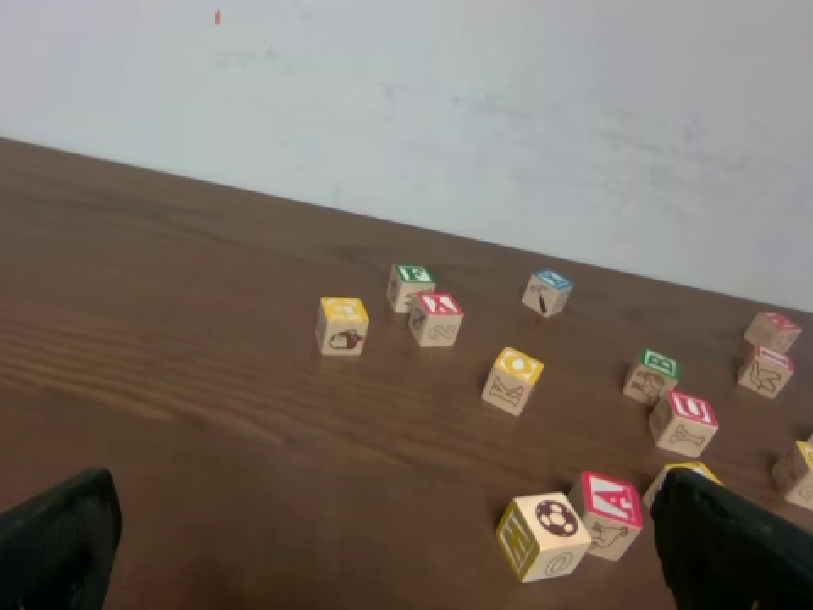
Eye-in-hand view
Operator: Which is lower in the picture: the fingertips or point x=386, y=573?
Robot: Point x=386, y=573.
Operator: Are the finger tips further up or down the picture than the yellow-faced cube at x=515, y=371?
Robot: Down.
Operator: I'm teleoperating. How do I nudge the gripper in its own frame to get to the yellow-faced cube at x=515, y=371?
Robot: 9.0 centimetres to the right, 13.0 centimetres down, 24.1 centimetres forward.
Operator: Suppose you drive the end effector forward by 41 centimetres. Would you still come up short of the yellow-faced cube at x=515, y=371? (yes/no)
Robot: No.
